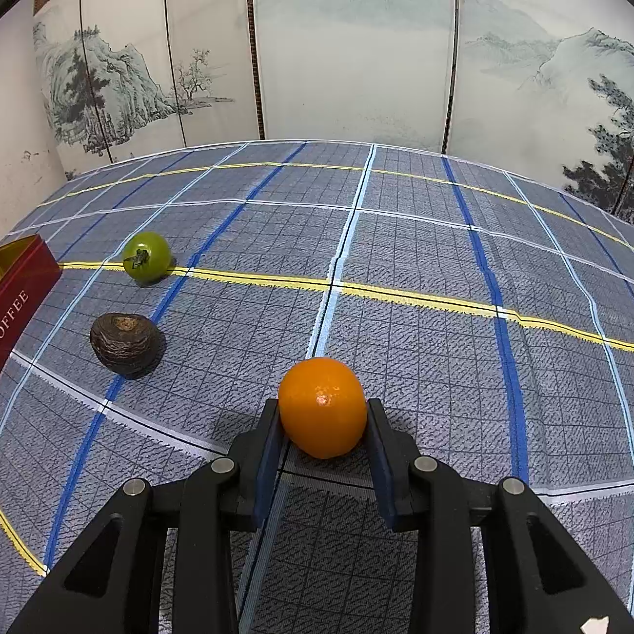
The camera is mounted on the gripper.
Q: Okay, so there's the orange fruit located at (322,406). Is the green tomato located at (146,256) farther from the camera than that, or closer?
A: farther
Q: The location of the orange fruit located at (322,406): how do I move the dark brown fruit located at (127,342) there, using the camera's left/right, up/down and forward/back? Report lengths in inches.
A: 3.8 inches to the right, then 0.8 inches down, then 1.1 inches back
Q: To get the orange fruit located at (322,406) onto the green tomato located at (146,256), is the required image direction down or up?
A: up
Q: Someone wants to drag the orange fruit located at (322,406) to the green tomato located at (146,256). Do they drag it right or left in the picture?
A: left
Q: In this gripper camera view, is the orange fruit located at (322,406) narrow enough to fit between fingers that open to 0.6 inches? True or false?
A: false
